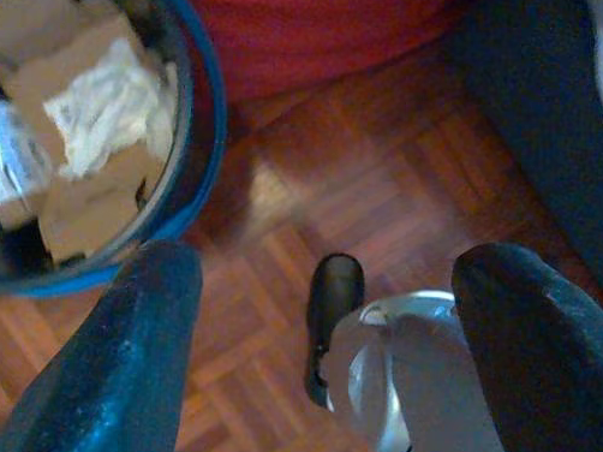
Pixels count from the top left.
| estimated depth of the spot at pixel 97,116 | 49.0 centimeters |
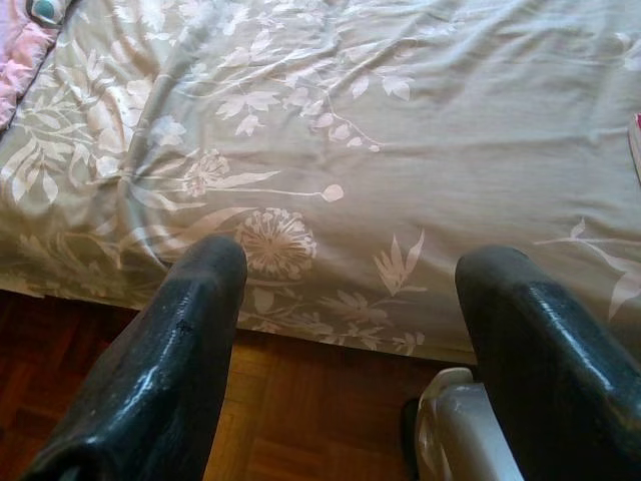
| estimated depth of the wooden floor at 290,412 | 77.4 centimeters |
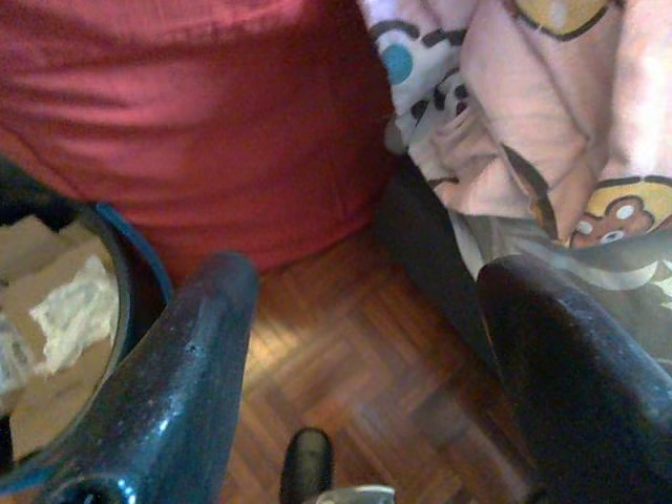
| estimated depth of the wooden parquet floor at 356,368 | 64.7 centimeters |
